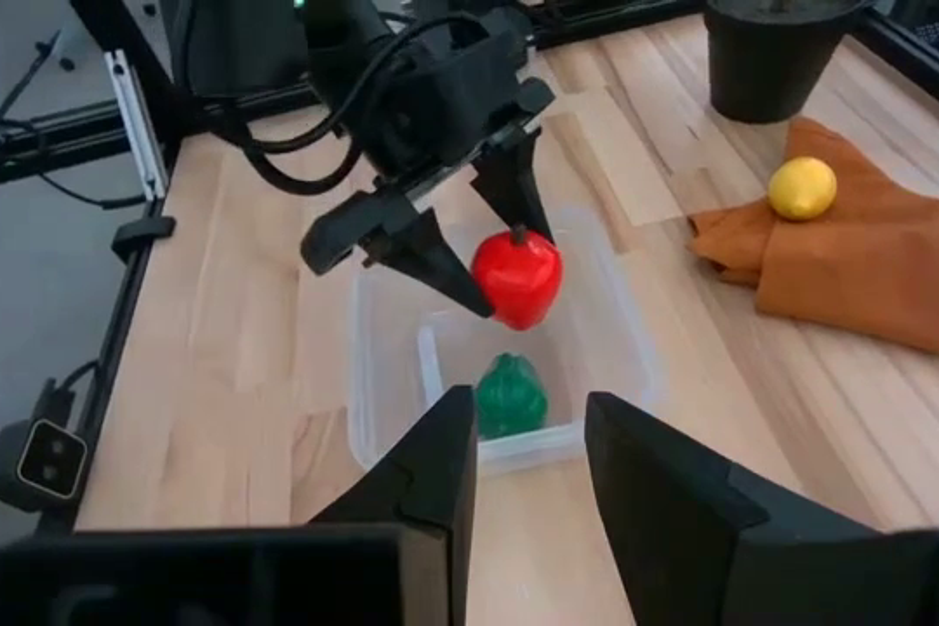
Operator: Listing the red fruit near (519, 263) and the lemon by position from left to right, someone accidentally reversed the order. Which ended up last, the lemon or the red fruit near (519, 263)?
Robot: the red fruit
Operator: If the arm adds an item to the left end of the row formed by the red fruit near (519, 263) and the lemon, which one does it go next to, the red fruit near (519, 263) or the lemon?
Robot: the red fruit
